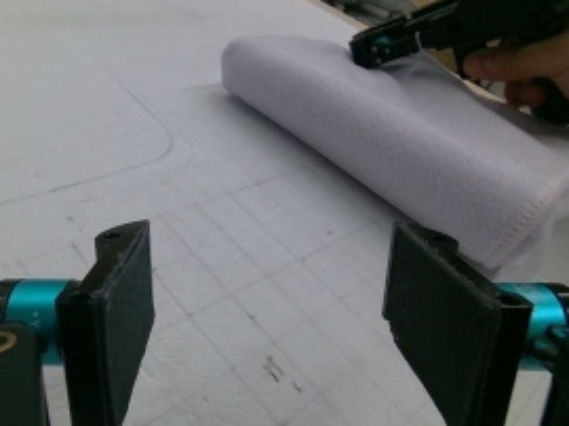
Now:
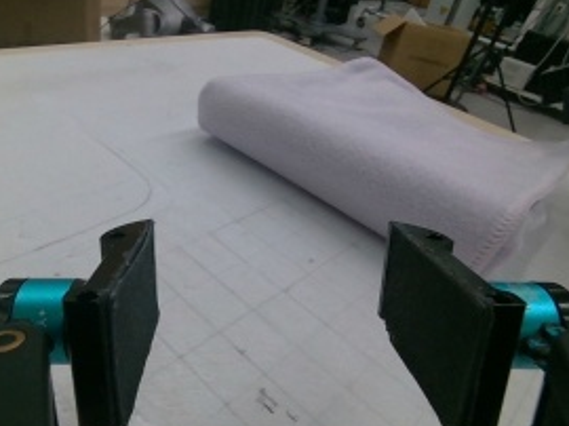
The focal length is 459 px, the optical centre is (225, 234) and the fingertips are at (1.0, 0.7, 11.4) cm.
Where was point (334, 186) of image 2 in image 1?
[359, 158]
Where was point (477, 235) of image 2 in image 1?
[502, 221]
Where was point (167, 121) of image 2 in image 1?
[193, 73]
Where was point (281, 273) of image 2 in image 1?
[298, 242]
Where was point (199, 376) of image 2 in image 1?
[207, 336]
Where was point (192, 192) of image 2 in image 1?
[214, 150]
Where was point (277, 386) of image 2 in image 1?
[284, 356]
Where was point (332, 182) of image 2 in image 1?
[358, 154]
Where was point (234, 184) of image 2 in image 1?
[257, 146]
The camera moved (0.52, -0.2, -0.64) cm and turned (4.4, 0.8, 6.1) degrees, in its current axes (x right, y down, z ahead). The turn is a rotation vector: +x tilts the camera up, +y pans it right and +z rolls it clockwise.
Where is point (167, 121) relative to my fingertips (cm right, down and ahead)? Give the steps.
Same point in image 1: (193, 73)
Lens distortion: small
Without the rotation = (193, 73) rotated by (-4.4, -0.8, -6.1) degrees = (173, 116)
Shift in x = 173 − 167 = 6 px, too small to triangulate
Depth by eye ≈ 31.8 cm
Right of the camera = (x − centre x) × depth / focal length = (167 − 225) × 31.8 / 459 = -4.0 cm
Down from the camera = (y − centre y) × depth / focal length = (121 − 234) × 31.8 / 459 = -7.8 cm
Offset = (right, down, depth) − fingertips = (-4.0, -7.8, 31.8) − (1.0, 0.7, 11.4) = (-5.0, -8.5, 20.4) cm
Between the fingers? no
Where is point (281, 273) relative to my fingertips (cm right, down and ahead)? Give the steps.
Same point in image 1: (298, 242)
Lens distortion: small
Without the rotation = (298, 242) rotated by (-4.4, -0.8, -6.1) degrees = (294, 270)
Shift in x = 294 − 281 = 13 px
Pixels from centre = 294 − 225 = 69 px
Depth = (focal length × move right − pixels from centre × move ahead) / shift = (459 × 0.52 − 69 × (-0.64)) / 13 = (238.68 − (-44.16)) / 13 = 282.84 / 13 = 21.8 cm
Right of the camera = (x − centre x) × depth / focal length = (281 − 225) × 21.8 / 459 = 2.7 cm
Down from the camera = (y − centre y) × depth / focal length = (273 − 234) × 21.8 / 459 = 1.9 cm
Offset = (right, down, depth) − fingertips = (2.7, 1.9, 21.8) − (1.0, 0.7, 11.4) = (1.7, 1.2, 10.4) cm
Between the fingers? no
